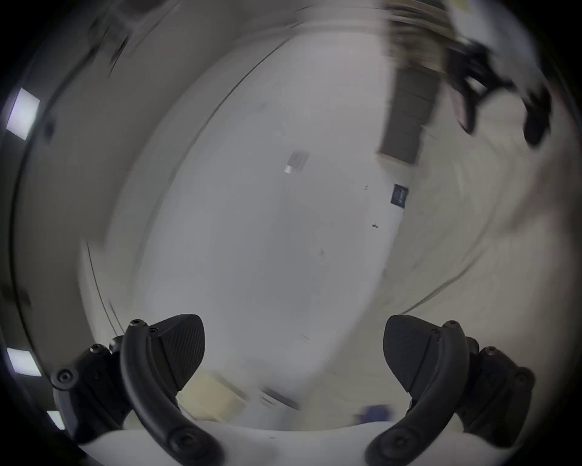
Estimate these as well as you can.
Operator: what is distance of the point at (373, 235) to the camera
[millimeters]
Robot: 1157 mm.
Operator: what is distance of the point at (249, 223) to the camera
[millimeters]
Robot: 1433 mm.
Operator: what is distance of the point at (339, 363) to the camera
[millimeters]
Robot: 732 mm.
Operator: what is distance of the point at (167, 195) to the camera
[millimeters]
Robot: 1851 mm.
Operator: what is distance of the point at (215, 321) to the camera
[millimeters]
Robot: 1337 mm.
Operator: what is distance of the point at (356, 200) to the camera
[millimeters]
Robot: 1241 mm.
